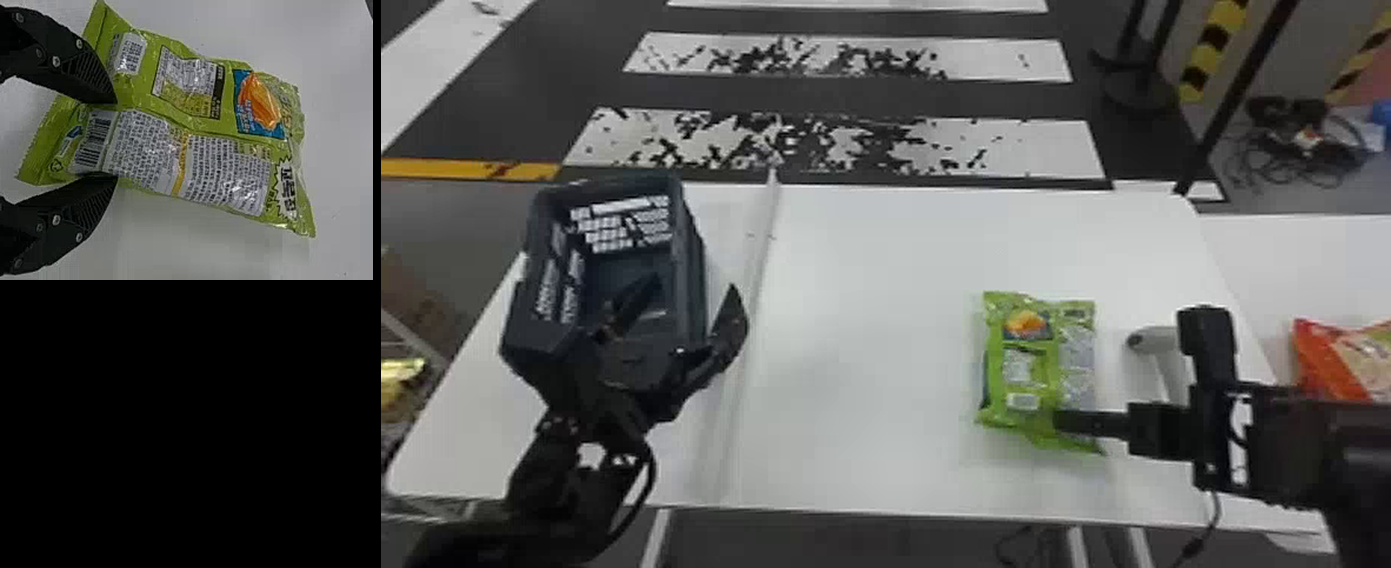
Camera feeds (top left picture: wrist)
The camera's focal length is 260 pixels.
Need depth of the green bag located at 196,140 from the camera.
Roughly 20.1 cm from the viewpoint.
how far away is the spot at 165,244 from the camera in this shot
That's 20.9 cm.
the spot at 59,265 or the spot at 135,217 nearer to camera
Pretty sure it's the spot at 59,265.
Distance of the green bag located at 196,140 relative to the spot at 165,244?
I'd say 8.9 cm.
